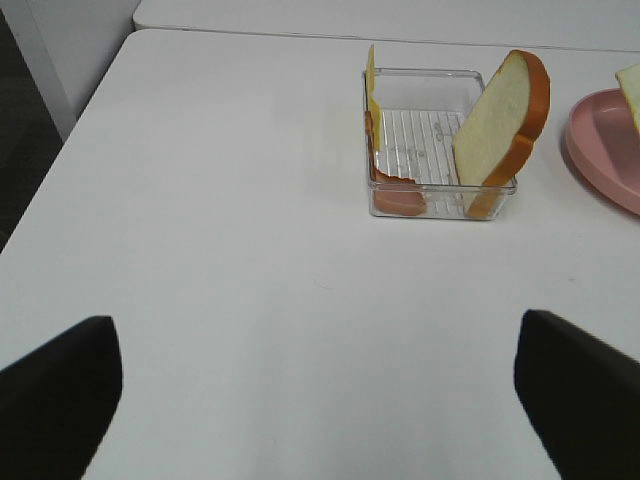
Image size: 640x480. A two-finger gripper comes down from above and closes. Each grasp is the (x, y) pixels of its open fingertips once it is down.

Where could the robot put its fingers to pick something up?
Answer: [[479, 91], [566, 121]]

